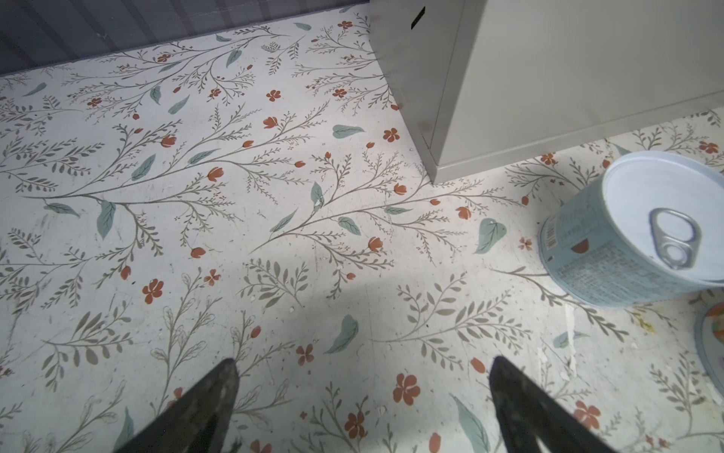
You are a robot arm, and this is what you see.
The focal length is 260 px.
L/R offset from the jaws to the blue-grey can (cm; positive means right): +13.5
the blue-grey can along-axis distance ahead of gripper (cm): 4.6
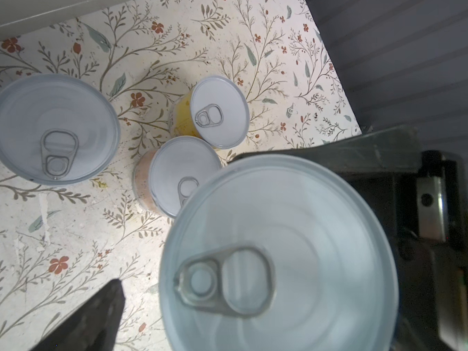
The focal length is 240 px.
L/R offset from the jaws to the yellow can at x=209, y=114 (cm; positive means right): -2.8
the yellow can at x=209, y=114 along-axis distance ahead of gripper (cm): 17.4
